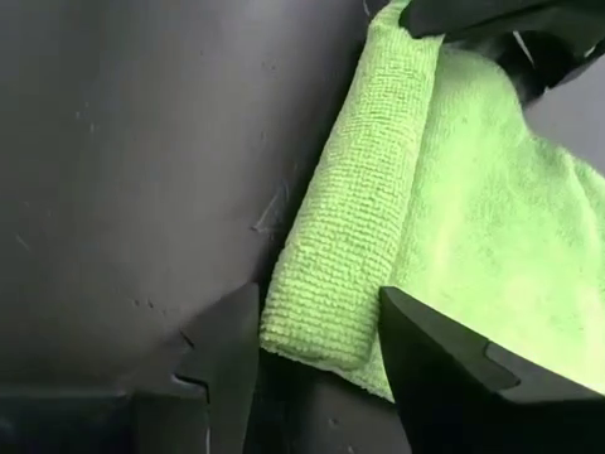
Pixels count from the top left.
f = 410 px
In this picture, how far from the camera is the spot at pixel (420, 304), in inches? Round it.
4 in

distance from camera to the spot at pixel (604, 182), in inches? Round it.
8 in

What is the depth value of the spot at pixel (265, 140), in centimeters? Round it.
13 cm

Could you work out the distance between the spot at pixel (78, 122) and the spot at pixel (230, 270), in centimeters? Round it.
6 cm

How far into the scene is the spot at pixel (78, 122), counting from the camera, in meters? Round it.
0.11 m

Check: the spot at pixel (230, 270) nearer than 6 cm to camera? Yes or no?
No

